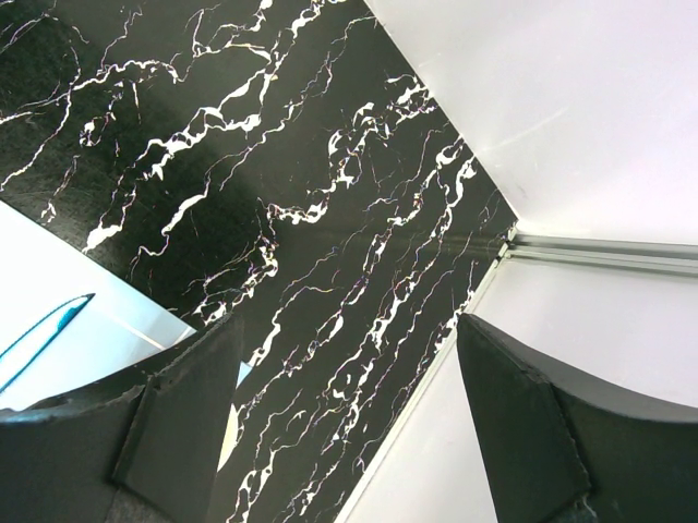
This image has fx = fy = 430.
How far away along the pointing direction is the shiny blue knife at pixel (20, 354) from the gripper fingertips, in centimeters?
7.5 cm
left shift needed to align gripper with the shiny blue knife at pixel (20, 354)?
yes
